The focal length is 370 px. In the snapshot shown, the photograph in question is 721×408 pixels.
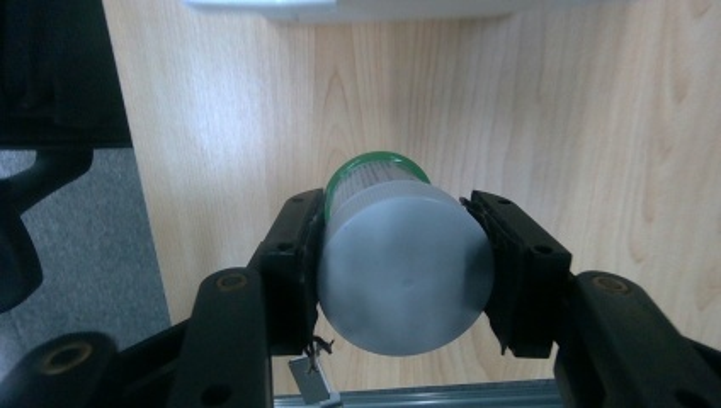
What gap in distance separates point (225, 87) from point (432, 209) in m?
0.186

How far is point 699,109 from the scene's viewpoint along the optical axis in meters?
0.242

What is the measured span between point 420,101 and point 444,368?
0.696 feet

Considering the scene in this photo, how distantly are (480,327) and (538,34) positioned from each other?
8.28 inches

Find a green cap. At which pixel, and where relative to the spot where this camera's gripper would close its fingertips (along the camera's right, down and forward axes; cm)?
(400, 262), offset (0.0, 0.6, -3.4)

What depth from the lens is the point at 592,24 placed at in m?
0.221

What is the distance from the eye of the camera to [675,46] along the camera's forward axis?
22.8 centimetres

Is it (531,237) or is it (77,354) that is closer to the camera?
(77,354)

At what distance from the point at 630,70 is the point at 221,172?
0.873 feet

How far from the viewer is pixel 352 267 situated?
7.8 centimetres

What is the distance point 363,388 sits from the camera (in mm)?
301

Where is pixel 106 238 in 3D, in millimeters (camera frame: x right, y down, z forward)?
(-619, 86, 896)

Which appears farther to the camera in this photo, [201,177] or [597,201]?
[597,201]

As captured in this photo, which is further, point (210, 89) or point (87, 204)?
point (87, 204)

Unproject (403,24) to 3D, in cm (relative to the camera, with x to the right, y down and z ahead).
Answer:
(2.6, -10.5, 21.5)

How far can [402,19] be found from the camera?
0.705 feet

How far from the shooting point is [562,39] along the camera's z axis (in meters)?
0.223

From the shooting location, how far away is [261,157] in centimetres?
23.4
